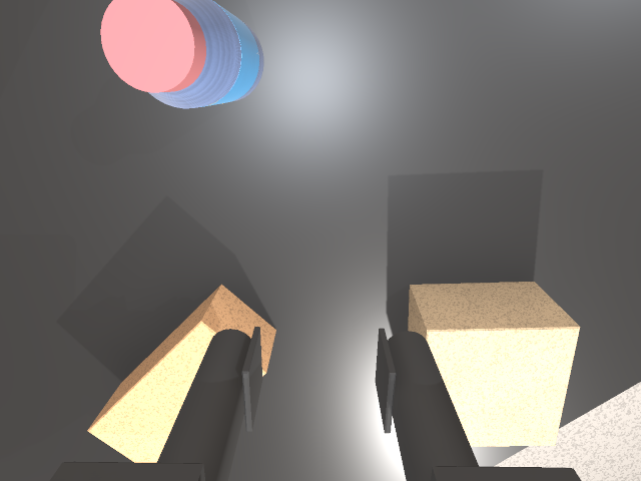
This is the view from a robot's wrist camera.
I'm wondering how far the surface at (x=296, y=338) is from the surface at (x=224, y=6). ~0.205 m
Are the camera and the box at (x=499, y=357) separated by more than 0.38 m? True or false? False
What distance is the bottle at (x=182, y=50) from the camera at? ~0.131 m
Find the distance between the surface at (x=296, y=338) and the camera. ~0.284 m
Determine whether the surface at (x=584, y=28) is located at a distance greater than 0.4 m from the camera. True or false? False
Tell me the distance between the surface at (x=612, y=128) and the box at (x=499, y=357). ~0.142 m
